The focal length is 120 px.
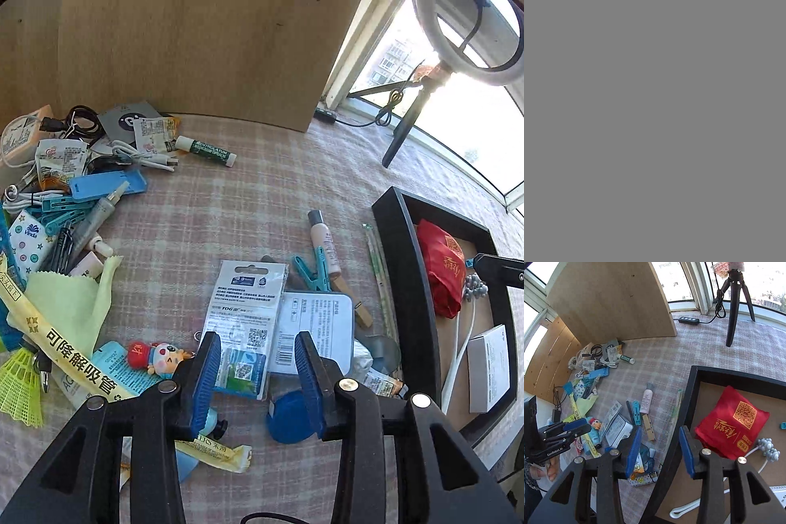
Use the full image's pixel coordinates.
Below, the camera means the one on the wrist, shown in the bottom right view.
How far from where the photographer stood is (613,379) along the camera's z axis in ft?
1.217

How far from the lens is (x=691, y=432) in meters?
0.220

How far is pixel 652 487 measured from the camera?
210mm

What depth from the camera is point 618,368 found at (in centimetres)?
38.0

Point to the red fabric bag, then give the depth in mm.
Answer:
[732,421], 154 mm

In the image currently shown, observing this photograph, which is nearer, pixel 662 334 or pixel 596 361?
pixel 662 334

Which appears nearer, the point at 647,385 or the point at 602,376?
the point at 647,385

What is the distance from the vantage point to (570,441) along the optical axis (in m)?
0.171

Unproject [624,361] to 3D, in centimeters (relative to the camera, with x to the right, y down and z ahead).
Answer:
(-9.9, -10.1, 38.0)

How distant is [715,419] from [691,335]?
0.236 m

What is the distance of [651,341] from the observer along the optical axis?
35.9cm

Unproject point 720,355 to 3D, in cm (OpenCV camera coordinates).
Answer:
(14.9, -8.8, 24.9)

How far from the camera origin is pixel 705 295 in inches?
10.07

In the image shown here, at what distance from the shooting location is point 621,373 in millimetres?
365

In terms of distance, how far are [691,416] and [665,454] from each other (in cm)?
9.4

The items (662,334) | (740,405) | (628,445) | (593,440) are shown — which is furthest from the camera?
(662,334)

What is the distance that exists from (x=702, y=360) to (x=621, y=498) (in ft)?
1.309

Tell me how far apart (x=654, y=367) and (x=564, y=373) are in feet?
1.761
